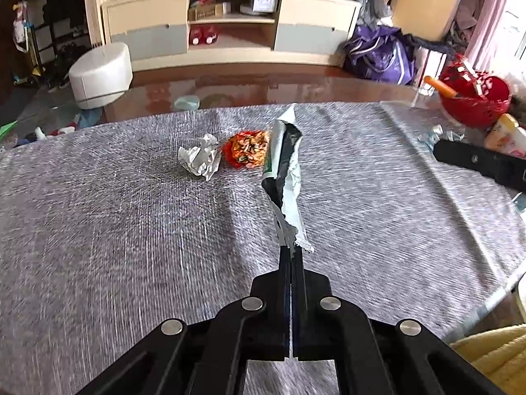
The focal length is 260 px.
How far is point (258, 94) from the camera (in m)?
0.44
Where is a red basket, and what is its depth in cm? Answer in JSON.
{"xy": [473, 97], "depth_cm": 46.3}
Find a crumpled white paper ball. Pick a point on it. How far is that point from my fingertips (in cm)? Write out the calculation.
Where the fingertips would meet: pixel (291, 255), depth ≈ 13.1 cm
Crumpled white paper ball: pixel (201, 162), depth ≈ 27.6 cm
Forward = object depth - fingertip depth = 27.6 - 13.1 = 14.5 cm
Right of the fingertips ≈ -10.2 cm
Down from the fingertips ≈ -6.4 cm
Straight-line distance = sqrt(forward^2 + right^2 + down^2) = sqrt(14.5^2 + (-10.2)^2 + (-6.4)^2) = 18.8 cm
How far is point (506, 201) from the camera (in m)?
0.37
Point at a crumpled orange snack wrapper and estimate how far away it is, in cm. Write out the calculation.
Position in the image: (248, 148)
Opposite edges: (245, 130), (246, 167)
Size in the image = sqrt((246 - 245)^2 + (167 - 130)^2) = 37 px
True size ≈ 4.4 cm
Distance = focal length * true size / size in the image = 260 * 4.4 / 37 = 30.9 cm
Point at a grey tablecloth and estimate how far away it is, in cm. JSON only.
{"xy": [83, 237], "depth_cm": 20.7}
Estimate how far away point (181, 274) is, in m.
0.21
